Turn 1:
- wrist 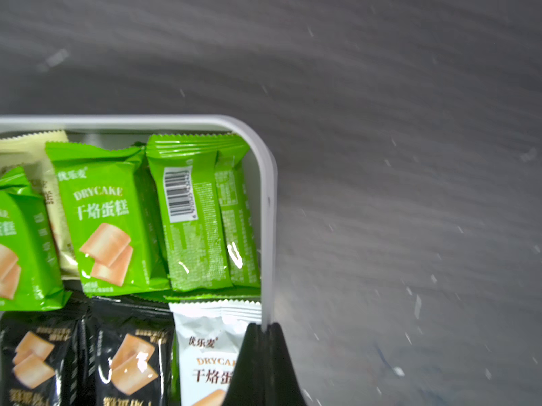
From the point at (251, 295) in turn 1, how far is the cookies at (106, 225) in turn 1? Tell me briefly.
Looks like 0.079 m.
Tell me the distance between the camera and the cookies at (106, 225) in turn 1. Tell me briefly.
Its depth is about 0.114 m.
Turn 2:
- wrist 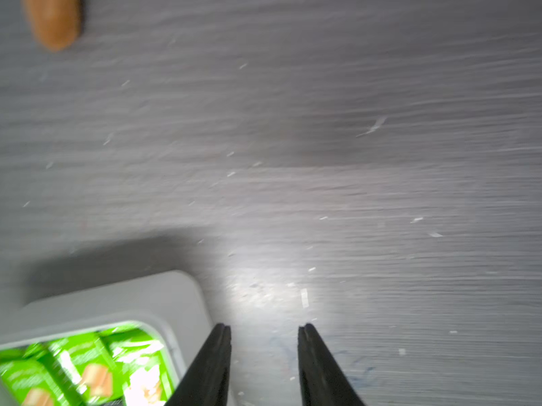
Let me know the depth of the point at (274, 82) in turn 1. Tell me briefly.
It's 0.155 m away.
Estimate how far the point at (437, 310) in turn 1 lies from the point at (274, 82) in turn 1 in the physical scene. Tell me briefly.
It comes to 0.209 m.
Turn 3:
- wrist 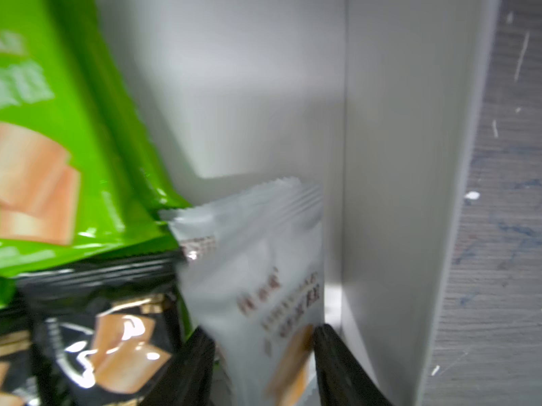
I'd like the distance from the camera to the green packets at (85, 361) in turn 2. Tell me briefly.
Looks like 0.179 m.
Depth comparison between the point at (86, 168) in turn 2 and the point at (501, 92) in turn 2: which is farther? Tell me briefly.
My answer is the point at (86, 168) in turn 2.
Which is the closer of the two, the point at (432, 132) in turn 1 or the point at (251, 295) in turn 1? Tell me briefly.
Going with the point at (251, 295) in turn 1.
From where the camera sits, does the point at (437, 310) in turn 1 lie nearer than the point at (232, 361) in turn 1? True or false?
False
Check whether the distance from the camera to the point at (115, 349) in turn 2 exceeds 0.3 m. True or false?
False
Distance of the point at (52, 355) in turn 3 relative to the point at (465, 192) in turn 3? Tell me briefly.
Looks like 0.179 m.
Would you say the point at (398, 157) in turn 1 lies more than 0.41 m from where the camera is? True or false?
False
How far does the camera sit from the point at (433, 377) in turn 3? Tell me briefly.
0.152 m or so.
